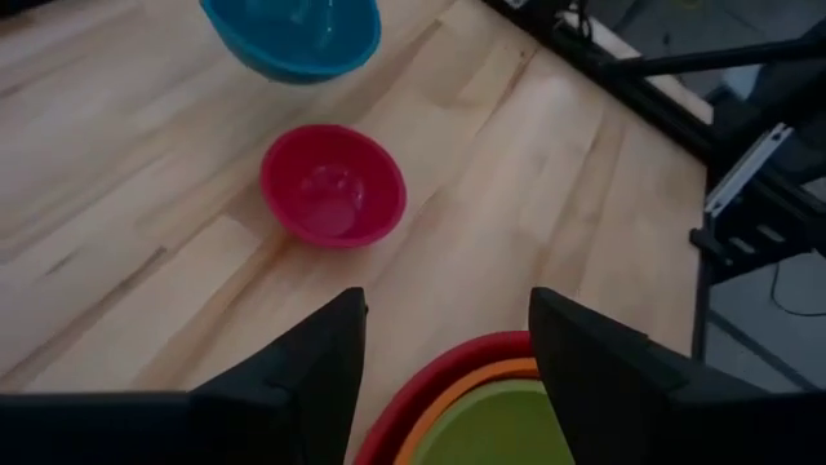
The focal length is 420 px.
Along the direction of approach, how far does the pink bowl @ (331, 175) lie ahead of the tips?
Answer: I'd say 27.1 cm.
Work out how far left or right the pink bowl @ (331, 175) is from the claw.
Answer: Close to 8.7 cm left.
